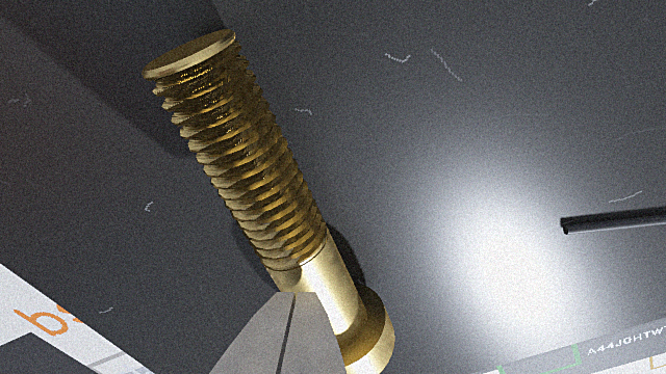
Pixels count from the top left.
**distance pixel (165, 239) and the bolt at (266, 188)
Measure in inches.**
2.2

**Between the bolt at (266, 188) and pixel (165, 239), which is at greater depth?**
pixel (165, 239)

**From the camera's point of view, is pixel (28, 268) or pixel (605, 359) farther away?**
pixel (605, 359)

**How much distance separates the camera from pixel (582, 19)? Measure in inches.**
3.5

